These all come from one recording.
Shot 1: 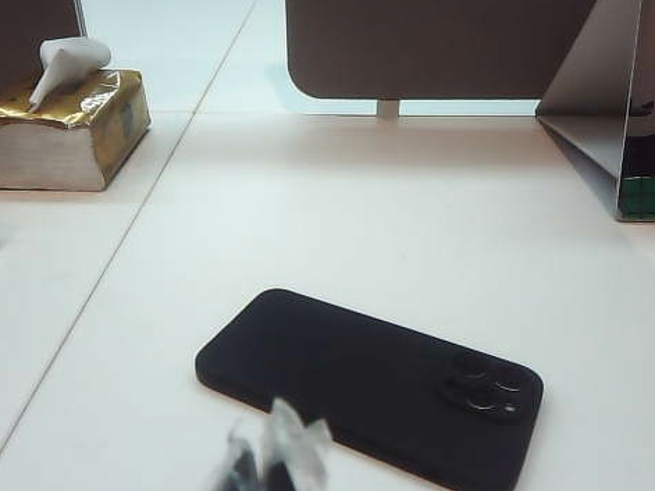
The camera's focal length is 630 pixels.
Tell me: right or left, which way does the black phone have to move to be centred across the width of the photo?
Left.
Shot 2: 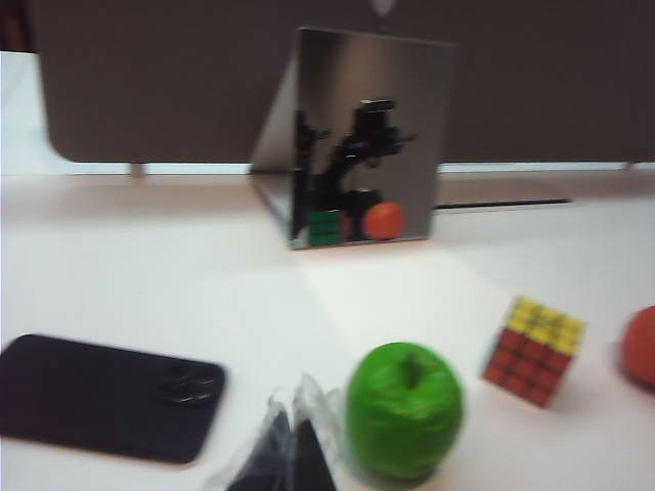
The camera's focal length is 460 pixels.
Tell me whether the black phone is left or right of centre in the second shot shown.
Left.
